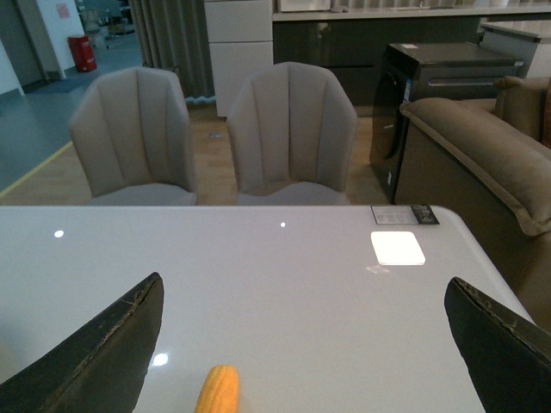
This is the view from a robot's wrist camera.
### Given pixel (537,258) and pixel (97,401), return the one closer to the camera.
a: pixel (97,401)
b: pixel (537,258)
a: pixel (97,401)

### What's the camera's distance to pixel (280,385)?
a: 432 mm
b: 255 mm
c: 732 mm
a: 432 mm

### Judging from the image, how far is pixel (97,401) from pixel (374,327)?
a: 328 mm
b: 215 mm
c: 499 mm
c: 499 mm

